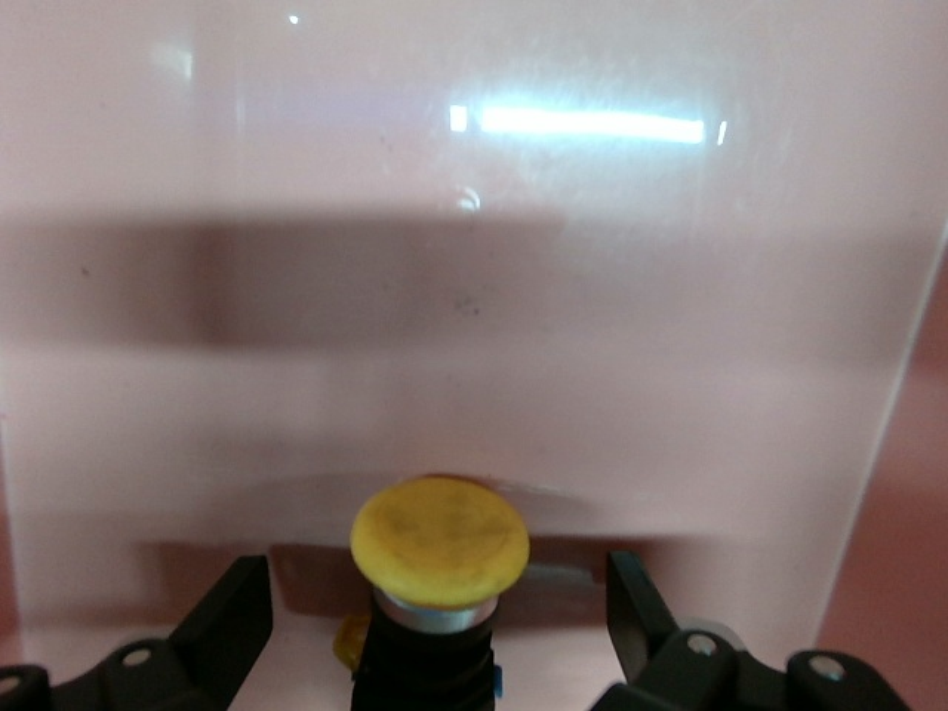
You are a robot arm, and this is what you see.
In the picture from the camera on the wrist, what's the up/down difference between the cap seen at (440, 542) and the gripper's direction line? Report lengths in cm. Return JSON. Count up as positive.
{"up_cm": 2.6}
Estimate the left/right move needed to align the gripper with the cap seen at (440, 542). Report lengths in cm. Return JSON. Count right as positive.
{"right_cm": 0.3}
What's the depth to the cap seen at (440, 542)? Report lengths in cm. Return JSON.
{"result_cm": 12.0}
